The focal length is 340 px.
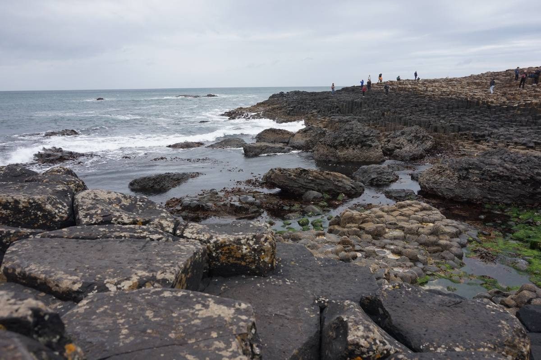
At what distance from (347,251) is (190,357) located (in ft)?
24.0

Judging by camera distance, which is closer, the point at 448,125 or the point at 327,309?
the point at 327,309

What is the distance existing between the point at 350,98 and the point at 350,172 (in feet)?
98.9

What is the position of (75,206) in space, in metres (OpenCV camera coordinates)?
(-2.70, 0.37, 4.67)

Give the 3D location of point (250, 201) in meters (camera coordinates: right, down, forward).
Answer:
(-0.82, 0.86, 13.72)

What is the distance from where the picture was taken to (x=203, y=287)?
3.88 m

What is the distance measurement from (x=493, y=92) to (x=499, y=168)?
36.6 meters

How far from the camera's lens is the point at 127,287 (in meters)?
3.03

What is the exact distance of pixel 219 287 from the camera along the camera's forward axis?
12.9ft

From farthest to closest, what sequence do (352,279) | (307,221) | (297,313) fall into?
1. (307,221)
2. (352,279)
3. (297,313)

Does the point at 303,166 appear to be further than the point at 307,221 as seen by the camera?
Yes

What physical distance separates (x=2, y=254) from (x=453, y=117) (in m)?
33.0

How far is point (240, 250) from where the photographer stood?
4.12 m

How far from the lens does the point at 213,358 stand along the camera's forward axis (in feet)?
7.45

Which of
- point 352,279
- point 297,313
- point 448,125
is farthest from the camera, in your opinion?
point 448,125

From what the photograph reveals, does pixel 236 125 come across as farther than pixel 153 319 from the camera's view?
Yes

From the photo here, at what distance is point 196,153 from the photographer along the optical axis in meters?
25.5

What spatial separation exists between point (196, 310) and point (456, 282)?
685 cm

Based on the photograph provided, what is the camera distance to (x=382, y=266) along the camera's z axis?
7.87 metres

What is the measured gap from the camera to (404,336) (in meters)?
3.46

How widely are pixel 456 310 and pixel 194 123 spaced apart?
1761 inches

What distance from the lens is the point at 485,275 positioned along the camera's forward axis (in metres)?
7.84

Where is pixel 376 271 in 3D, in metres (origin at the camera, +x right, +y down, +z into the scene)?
(2.34, 2.02, 7.46)
